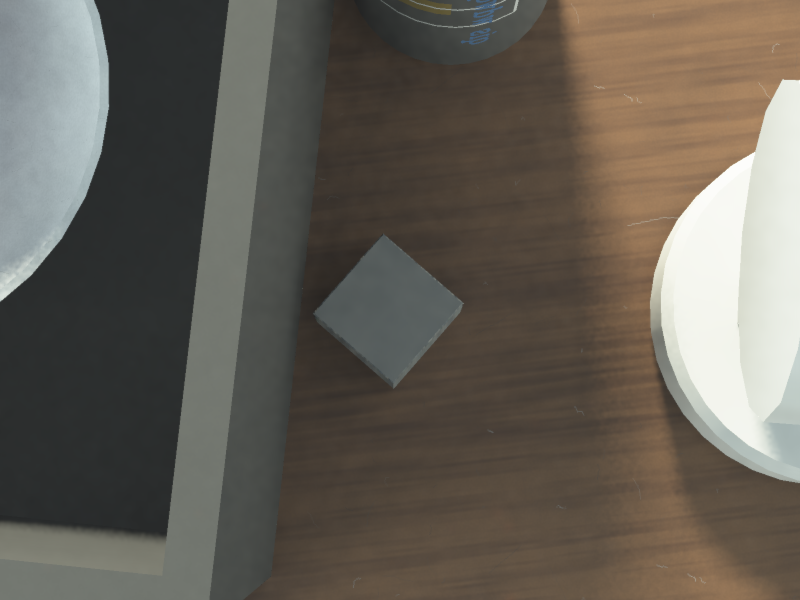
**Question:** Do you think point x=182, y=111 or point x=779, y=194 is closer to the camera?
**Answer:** point x=779, y=194

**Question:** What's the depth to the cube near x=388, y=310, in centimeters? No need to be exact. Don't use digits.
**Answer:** sixty-two centimetres

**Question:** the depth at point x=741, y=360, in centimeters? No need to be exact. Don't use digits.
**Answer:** fifty-three centimetres

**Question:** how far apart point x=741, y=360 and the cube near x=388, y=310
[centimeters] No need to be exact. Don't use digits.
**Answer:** fourteen centimetres

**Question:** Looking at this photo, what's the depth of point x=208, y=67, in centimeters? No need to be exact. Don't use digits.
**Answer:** sixty-seven centimetres

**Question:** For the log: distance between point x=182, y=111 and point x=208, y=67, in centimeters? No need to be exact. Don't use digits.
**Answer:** two centimetres

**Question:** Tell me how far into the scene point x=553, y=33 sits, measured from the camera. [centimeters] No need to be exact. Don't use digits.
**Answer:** sixty-seven centimetres

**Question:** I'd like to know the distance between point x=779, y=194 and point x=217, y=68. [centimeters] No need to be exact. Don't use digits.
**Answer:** twenty-six centimetres

